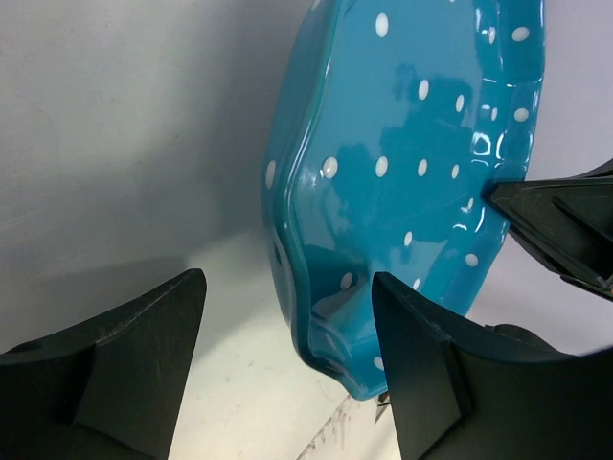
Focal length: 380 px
Checking the surface at x=349, y=299 against the surface at x=520, y=133, the one with less depth is the surface at x=349, y=299.
Comparing the surface at x=110, y=436 with the surface at x=282, y=78, the object at greater depth is the surface at x=282, y=78.
The camera sees the surface at x=223, y=73 at a depth of 14.5 centimetres.
For the surface at x=513, y=159 versus the surface at x=368, y=429, the deeper object is the surface at x=368, y=429.
The vector from the surface at x=520, y=133 to the surface at x=349, y=299 has a length of 15.1 centimetres.
The actual distance between the surface at x=513, y=159 and the surface at x=368, y=429 is close to 37.2 centimetres.
